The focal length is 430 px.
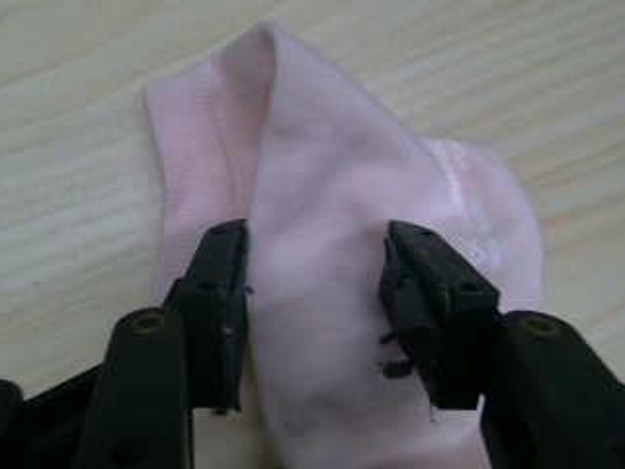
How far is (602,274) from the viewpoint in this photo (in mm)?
136

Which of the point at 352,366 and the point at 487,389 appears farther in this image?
the point at 352,366

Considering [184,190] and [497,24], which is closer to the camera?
[184,190]

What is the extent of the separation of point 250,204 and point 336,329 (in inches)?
1.37

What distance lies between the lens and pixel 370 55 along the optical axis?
0.139m

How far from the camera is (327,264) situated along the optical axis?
97 mm

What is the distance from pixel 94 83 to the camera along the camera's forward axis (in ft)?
0.396

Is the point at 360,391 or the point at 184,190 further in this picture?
the point at 184,190

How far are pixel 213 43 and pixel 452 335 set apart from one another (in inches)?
4.33

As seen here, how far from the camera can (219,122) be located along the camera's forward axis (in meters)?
0.109

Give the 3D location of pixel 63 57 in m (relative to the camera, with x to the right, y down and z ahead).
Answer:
(-0.074, -0.053, 0.121)

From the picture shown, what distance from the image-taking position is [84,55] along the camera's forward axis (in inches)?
4.80

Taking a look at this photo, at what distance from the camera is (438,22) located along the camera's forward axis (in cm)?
14.6

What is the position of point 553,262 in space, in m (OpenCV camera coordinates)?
(0.073, 0.009, 0.134)

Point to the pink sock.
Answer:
[327, 159]

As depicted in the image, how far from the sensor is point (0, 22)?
12.0 centimetres

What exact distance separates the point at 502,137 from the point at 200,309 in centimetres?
11.5

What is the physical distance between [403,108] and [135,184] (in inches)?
3.35
